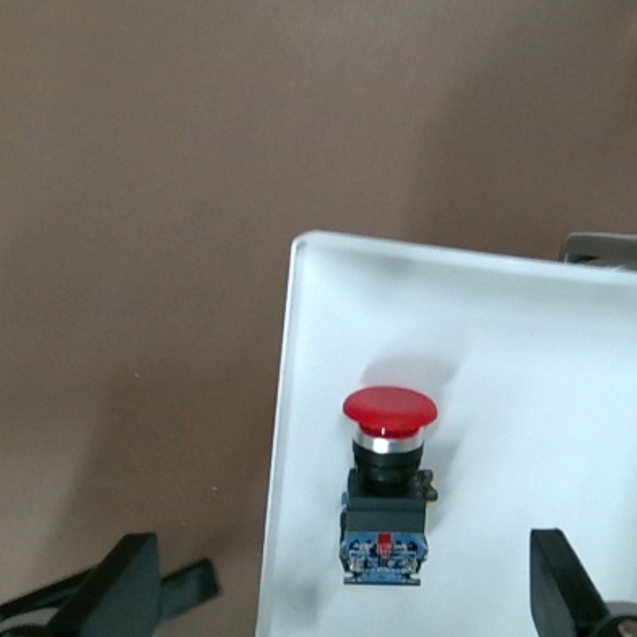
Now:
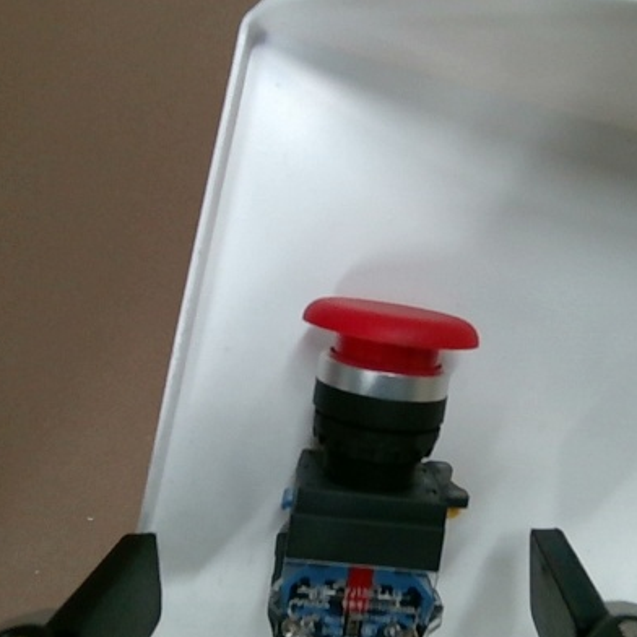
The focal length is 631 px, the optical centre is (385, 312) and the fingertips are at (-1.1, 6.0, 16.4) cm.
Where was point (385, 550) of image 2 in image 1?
[395, 524]
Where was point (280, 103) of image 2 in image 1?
[319, 278]
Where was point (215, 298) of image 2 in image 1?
[293, 392]
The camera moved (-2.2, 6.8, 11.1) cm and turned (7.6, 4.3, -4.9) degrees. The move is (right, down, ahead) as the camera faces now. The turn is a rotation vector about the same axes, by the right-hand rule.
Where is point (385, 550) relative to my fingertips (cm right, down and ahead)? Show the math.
In image 1: (395, 524)
Lens distortion: small
With the camera's turn undone = (395, 524) rotated by (-7.6, -4.3, 4.9) degrees = (324, 621)
Shift in y = 621 - 550 = 71 px
Pixels from centre = 621 - 312 = 309 px
Depth = (focal length · move down - pixels from centre · move ahead) / shift = (631 · 6.8 - 309 · 11.1) / 71 = (4290.8 - 3429.9) / 71 = 860.9 / 71 = 12.1 cm
Right of the camera = (x - centre x) · depth / focal length = (385 - 385) · 12.1 / 631 = 0.0 cm
Down from the camera = (y - centre y) · depth / focal length = (550 - 312) · 12.1 / 631 = 4.6 cm
From the fingertips = (right, down, depth) - fingertips = (0.0, 4.6, 12.1) - (-1.1, 6.0, 16.4) = (1.1, -1.4, -4.3) cm
Between the fingers? no
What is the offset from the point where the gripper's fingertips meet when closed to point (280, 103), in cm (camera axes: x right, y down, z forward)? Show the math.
In image 1: (319, 278)
Lens distortion: small
With the camera's turn undone = (319, 278) rotated by (-7.6, -4.3, 4.9) degrees = (270, 354)
Shift in y = 354 - 103 = 251 px
Pixels from centre = 354 - 312 = 42 px
Depth = (focal length · move down - pixels from centre · move ahead) / shift = (631 · 6.8 - 42 · 11.1) / 251 = (4290.8 - 466.2) / 251 = 3824.6 / 251 = 15.2 cm
Right of the camera = (x - centre x) · depth / focal length = (280 - 385) · 15.2 / 631 = -2.5 cm
Down from the camera = (y - centre y) · depth / focal length = (103 - 312) · 15.2 / 631 = -5.0 cm
From the fingertips = (right, down, depth) - fingertips = (-2.5, -5.0, 15.2) - (-1.1, 6.0, 16.4) = (-1.4, -11.0, -1.2) cm
Between the fingers? no
